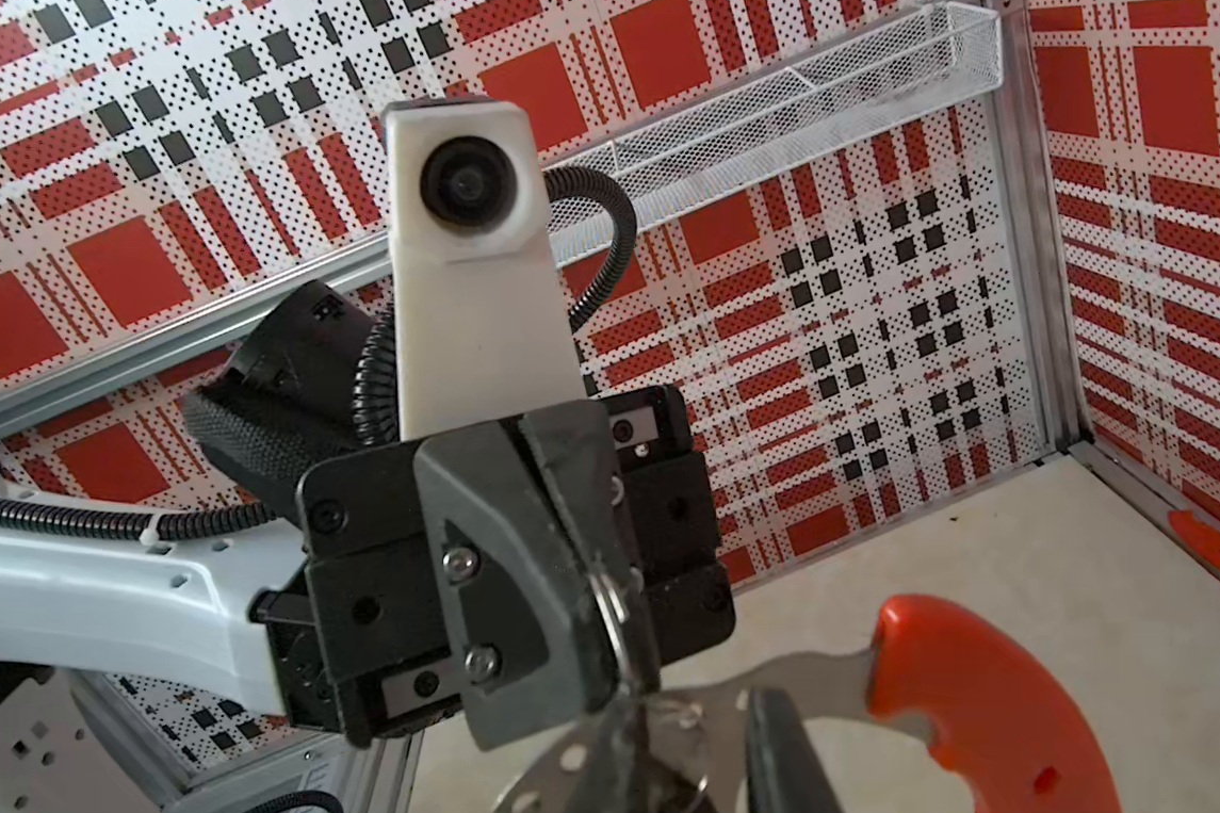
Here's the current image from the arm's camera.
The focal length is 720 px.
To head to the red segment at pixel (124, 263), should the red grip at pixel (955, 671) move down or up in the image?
Up.
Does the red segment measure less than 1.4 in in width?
No.
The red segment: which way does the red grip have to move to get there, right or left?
Left.
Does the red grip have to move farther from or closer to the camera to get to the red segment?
Farther.
